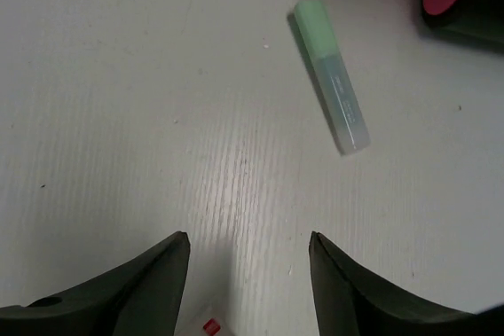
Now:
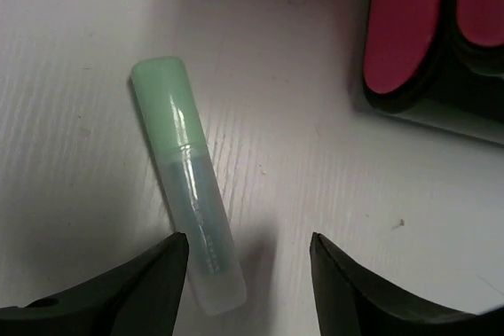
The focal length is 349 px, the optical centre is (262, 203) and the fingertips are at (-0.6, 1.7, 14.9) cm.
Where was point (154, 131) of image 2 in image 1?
[310, 40]
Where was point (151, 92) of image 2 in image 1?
[306, 17]
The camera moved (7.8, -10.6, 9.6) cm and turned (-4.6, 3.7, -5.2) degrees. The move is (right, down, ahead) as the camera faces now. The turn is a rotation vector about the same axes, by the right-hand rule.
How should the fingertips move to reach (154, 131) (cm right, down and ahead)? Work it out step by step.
Same point in image 1: (310, 40)
Lens distortion: small
Corrected for the turn = (310, 40) rotated by (4.6, -3.7, 5.2) degrees = (305, 10)
Shift in x = 305 - 154 = 151 px
Pixels from centre = 305 - 262 = 43 px
Depth = (focal length × move right - pixels from centre × move ahead) / shift = (349 × 7.8 - 43 × 9.6) / 151 = (2722.2 - 412.8) / 151 = 2309.4 / 151 = 15.3 cm
Right of the camera = (x - centre x) × depth / focal length = (154 - 262) × 15.3 / 349 = -4.7 cm
Down from the camera = (y - centre y) × depth / focal length = (131 - 203) × 15.3 / 349 = -3.2 cm
From the fingertips = (right, down, depth) - fingertips = (-4.7, -3.2, 15.3) - (-0.6, 1.7, 14.9) = (-4.1, -4.9, 0.4) cm
Would closing now pinch that exact spot? no
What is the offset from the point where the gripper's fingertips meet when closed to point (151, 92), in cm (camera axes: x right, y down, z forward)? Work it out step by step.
Same point in image 1: (306, 17)
Lens distortion: small
Corrected for the turn = (306, 17) rotated by (4.6, -3.7, 5.2) degrees = (303, -15)
Shift in x = 303 - 151 = 152 px
Pixels from centre = 303 - 262 = 41 px
Depth = (focal length × move right - pixels from centre × move ahead) / shift = (349 × 7.8 - 41 × 9.6) / 152 = (2722.2 - 393.6) / 152 = 2328.6 / 152 = 15.3 cm
Right of the camera = (x - centre x) × depth / focal length = (151 - 262) × 15.3 / 349 = -4.9 cm
Down from the camera = (y - centre y) × depth / focal length = (92 - 203) × 15.3 / 349 = -4.9 cm
From the fingertips = (right, down, depth) - fingertips = (-4.9, -4.9, 15.3) - (-0.6, 1.7, 14.9) = (-4.3, -6.6, 0.4) cm
Would closing now pinch that exact spot? no
